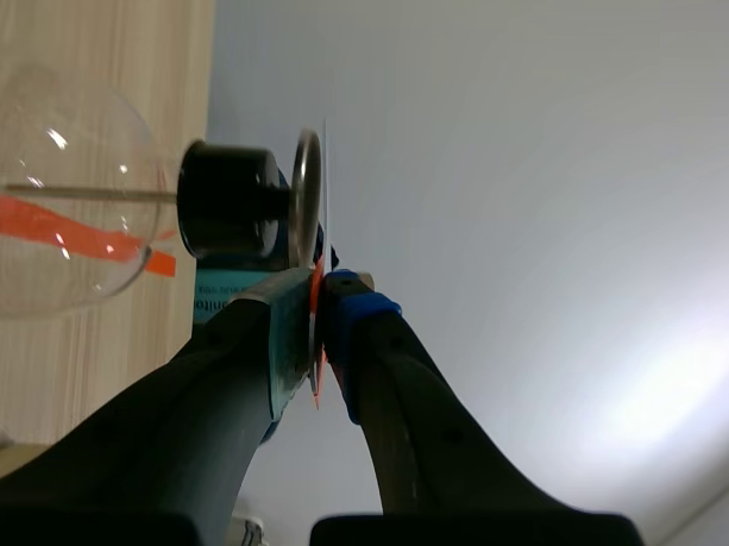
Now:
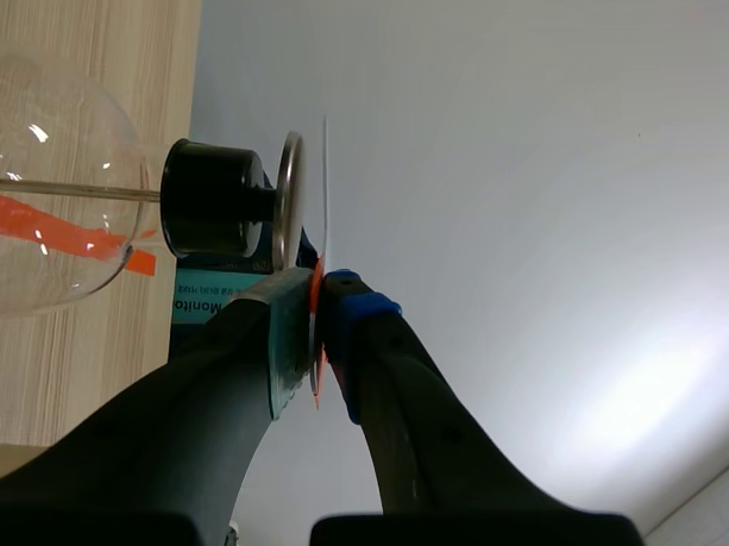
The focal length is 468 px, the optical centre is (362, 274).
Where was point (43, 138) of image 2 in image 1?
[62, 144]
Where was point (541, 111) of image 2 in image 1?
[559, 100]
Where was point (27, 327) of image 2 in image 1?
[53, 330]
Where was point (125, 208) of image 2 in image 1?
[143, 210]
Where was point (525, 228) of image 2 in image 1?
[544, 221]
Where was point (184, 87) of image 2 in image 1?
[199, 89]
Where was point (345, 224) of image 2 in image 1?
[362, 221]
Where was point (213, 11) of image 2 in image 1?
[226, 12]
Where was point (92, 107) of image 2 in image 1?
[109, 112]
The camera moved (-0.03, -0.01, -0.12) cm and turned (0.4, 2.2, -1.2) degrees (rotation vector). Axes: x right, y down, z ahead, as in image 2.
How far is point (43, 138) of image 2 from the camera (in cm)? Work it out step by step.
Same point in image 1: (62, 144)
Lens distortion: small
Corrected for the turn = (62, 144) rotated by (-0.4, -2.2, 1.2) degrees = (39, 138)
Parallax in x = 39 - 43 = -4 px, too small to triangulate
Depth by eye ≈ 25.9 cm
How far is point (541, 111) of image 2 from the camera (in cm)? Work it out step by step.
Same point in image 1: (559, 100)
Lens distortion: small
Corrected for the turn = (559, 100) rotated by (-0.4, -2.2, 1.2) degrees = (541, 110)
Parallax in y = 110 - 111 = -1 px, too small to triangulate
Depth by eye ≈ 93.2 cm
